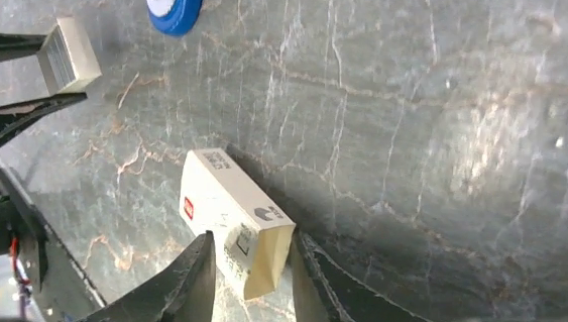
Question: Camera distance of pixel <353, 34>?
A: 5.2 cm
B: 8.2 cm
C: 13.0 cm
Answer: C

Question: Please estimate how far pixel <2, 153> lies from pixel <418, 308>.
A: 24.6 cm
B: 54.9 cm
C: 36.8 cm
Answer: B

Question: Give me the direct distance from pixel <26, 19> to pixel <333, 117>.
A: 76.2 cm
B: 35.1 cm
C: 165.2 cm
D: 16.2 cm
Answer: B

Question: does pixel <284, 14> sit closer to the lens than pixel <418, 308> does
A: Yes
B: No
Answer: B

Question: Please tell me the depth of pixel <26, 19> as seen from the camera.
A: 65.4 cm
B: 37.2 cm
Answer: B

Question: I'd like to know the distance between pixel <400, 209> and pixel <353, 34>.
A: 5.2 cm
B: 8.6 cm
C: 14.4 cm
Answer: A

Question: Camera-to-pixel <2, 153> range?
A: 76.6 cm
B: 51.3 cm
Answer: B

